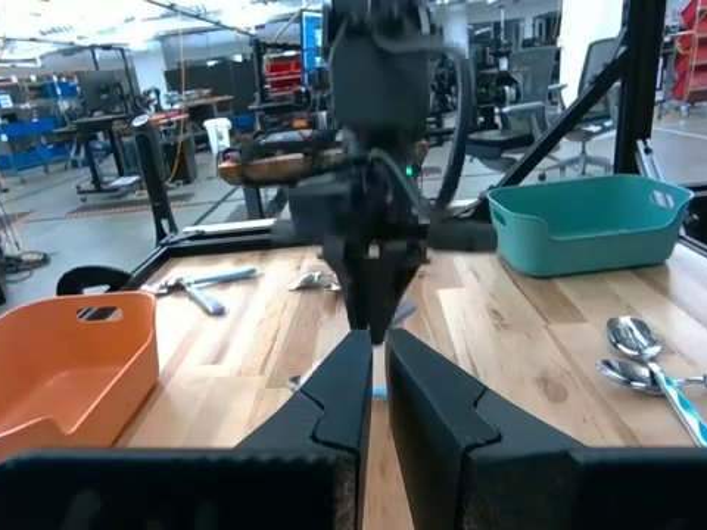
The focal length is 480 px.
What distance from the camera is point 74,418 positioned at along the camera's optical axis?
15.46 inches

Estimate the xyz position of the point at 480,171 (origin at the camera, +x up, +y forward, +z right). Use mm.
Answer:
(732, 3774, 995)

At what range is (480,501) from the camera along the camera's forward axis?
5.6 cm

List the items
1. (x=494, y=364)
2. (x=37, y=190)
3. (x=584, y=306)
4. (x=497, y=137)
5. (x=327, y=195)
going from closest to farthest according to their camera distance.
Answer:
1. (x=327, y=195)
2. (x=494, y=364)
3. (x=584, y=306)
4. (x=497, y=137)
5. (x=37, y=190)

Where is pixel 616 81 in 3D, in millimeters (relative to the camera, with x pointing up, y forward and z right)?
(258, 679, 369)

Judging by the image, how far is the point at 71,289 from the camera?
2.037 ft

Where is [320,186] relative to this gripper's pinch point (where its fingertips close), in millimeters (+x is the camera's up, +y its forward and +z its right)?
(72, 203, -29)

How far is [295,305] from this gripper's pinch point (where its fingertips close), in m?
0.46

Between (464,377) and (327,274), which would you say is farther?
(327,274)

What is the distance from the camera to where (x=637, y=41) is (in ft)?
2.10

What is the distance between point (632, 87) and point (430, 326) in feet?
1.53

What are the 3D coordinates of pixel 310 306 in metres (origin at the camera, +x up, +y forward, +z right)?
(-0.049, 0.558, -0.051)

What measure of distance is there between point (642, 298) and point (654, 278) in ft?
0.18

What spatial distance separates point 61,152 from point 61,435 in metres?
6.07

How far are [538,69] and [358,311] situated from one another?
3483mm

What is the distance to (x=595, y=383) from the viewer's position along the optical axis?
1.221ft

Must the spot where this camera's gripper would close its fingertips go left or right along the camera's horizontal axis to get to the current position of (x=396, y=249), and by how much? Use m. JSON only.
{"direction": "right", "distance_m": 0.024}

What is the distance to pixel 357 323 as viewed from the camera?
0.39 metres

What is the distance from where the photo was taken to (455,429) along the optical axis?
6.4cm

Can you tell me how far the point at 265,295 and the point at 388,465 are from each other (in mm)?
329

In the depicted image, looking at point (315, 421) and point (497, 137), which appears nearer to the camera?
point (315, 421)

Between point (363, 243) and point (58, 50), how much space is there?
17.178ft

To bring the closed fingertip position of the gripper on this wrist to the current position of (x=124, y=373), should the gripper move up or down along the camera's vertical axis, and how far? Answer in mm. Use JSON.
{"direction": "down", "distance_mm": 65}

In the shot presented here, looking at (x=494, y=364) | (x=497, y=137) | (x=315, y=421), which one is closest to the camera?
(x=315, y=421)

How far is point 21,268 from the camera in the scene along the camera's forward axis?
351.7 cm

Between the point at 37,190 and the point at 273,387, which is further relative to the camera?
the point at 37,190

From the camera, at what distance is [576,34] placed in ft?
13.33
